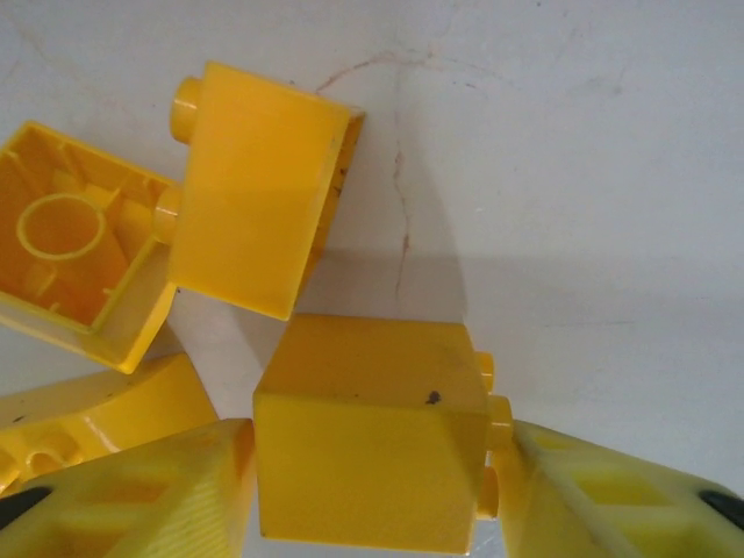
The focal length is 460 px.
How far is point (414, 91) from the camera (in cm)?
8.4
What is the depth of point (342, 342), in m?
0.090
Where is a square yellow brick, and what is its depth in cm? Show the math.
Position in the image: (370, 407)
Edges: (256, 424), (484, 440)
Size in pixels = sqrt((484 - 256)^2 + (440 - 424)^2) = 229 px
True size ≈ 3.7 cm
Depth = focal length * true size / size in pixels = 460 * 3.7 / 229 = 7.4 cm
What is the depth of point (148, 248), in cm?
8.3
